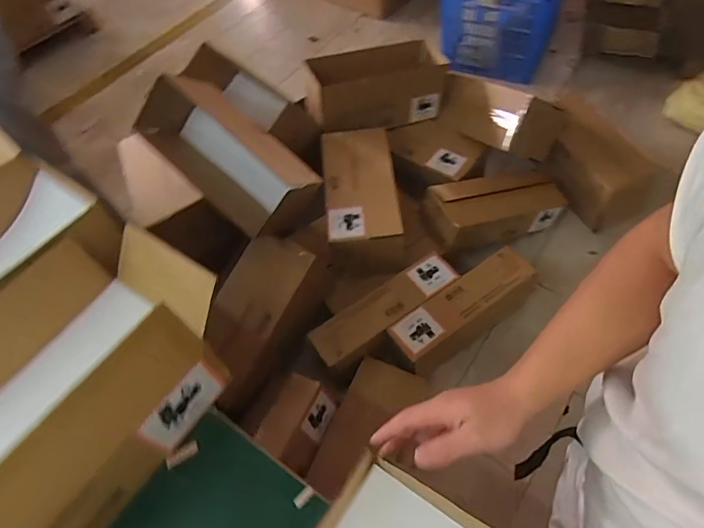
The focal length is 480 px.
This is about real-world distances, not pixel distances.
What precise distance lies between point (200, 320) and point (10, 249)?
33.3 cm

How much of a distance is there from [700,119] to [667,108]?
12.5 centimetres

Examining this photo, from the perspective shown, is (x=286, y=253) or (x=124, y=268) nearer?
(x=124, y=268)

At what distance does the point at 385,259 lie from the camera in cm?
157.3

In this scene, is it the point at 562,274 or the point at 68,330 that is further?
the point at 562,274

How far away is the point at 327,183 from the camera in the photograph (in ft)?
5.172

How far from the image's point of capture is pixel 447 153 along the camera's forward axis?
1.733 meters

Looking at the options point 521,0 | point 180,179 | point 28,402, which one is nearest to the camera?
point 28,402

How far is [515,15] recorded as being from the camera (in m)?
2.050

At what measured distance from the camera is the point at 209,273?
0.629m

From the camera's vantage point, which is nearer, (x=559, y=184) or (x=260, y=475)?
(x=260, y=475)

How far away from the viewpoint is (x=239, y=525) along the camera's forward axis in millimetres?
669

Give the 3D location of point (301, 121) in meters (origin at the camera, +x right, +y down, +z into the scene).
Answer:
(-0.166, -0.477, 1.594)

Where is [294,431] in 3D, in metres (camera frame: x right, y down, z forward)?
(-0.151, 0.443, 1.268)

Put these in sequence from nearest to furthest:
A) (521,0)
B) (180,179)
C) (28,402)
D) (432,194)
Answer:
(28,402) < (180,179) < (432,194) < (521,0)

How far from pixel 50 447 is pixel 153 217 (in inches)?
37.07

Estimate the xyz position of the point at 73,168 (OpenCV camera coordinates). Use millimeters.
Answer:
(-851, -294, 1498)

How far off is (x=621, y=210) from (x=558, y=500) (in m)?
1.153

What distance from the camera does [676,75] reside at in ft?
6.888

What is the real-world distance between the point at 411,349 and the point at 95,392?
2.901 feet

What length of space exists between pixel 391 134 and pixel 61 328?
1.414m

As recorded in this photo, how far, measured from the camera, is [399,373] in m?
1.398

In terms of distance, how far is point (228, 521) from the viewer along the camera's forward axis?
67.6 centimetres
